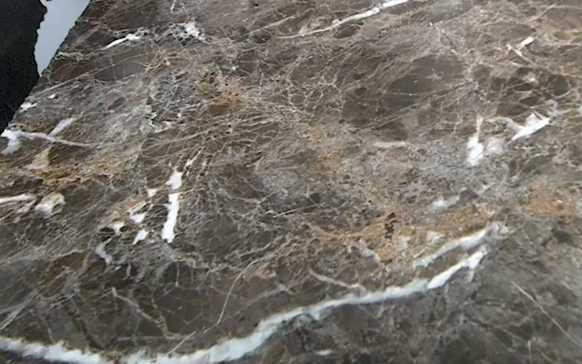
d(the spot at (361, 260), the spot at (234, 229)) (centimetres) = 6.3
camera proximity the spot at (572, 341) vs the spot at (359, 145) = spot at (572, 341)
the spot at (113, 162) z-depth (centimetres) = 28.0
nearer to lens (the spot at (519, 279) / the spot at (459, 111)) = spot at (519, 279)
